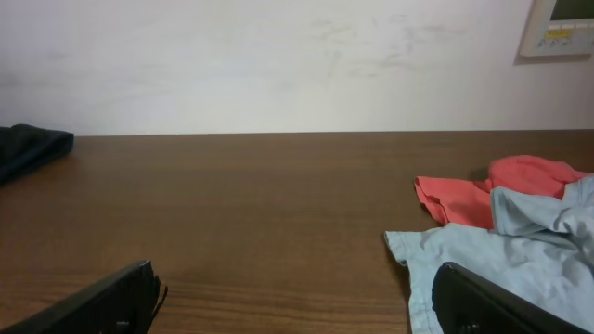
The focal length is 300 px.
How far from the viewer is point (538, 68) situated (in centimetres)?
52.0

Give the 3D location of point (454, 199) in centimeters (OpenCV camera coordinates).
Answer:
(21.0, 4.3, 39.3)

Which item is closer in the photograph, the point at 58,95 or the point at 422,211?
the point at 422,211

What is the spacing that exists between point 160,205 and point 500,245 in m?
0.425

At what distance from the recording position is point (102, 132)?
0.667 m

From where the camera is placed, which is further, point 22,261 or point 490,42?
point 490,42

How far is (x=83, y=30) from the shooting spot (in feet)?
1.834

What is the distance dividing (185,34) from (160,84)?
0.117 m

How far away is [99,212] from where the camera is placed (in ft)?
1.370

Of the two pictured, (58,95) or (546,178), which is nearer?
(546,178)

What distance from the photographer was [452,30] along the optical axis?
503 millimetres

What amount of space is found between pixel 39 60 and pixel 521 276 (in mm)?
847

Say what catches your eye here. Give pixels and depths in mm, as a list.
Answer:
- bare white wall [277, 64]: 559 mm
- control panel [561, 27]: 477 mm

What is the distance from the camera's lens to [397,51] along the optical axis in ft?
1.734

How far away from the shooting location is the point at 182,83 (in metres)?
0.595

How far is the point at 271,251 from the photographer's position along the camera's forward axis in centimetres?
33.8

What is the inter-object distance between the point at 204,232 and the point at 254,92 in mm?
316

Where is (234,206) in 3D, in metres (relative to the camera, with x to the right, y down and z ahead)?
(-0.083, 0.056, 0.416)
